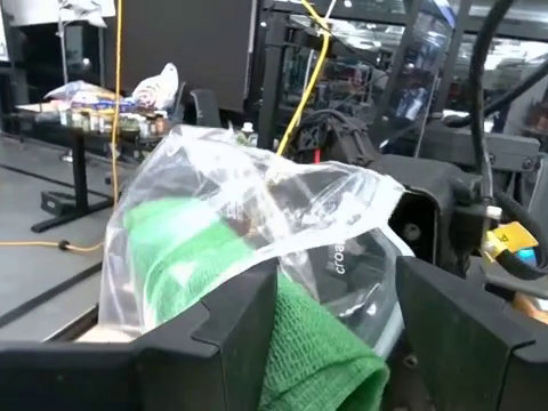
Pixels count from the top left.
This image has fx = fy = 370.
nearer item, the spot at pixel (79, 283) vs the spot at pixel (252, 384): the spot at pixel (252, 384)
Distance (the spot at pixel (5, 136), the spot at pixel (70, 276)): 3.4 metres
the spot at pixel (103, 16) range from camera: 3.6 metres
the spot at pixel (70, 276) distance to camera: 2.2 metres
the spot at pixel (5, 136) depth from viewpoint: 4.6 metres
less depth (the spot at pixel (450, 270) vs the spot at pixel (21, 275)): the spot at pixel (450, 270)
